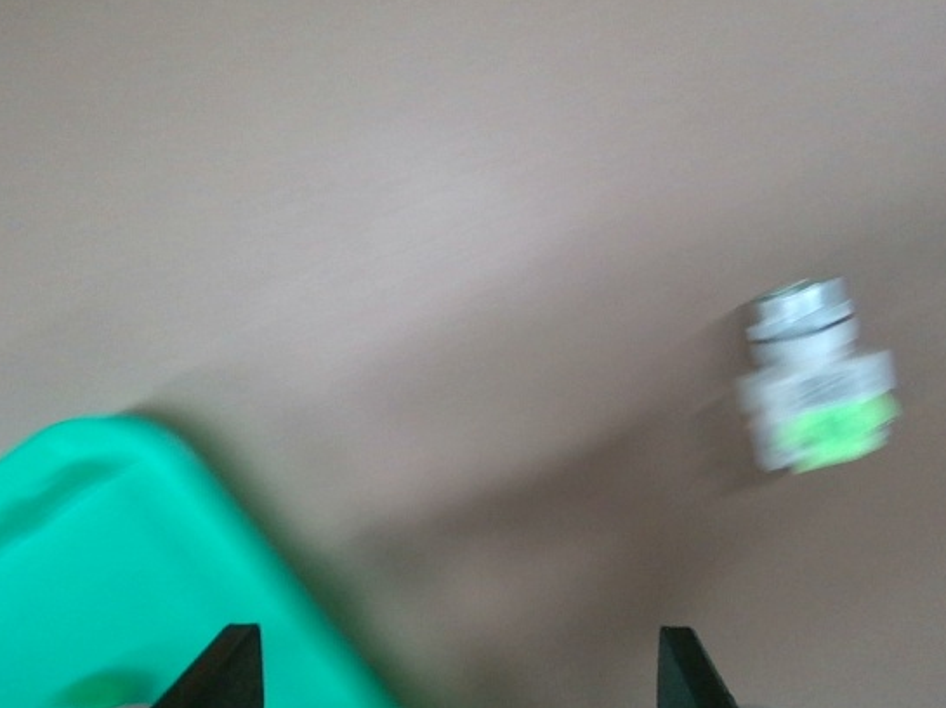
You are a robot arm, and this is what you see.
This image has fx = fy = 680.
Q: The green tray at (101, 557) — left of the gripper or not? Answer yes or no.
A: yes
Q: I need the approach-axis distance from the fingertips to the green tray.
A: 0.101 m
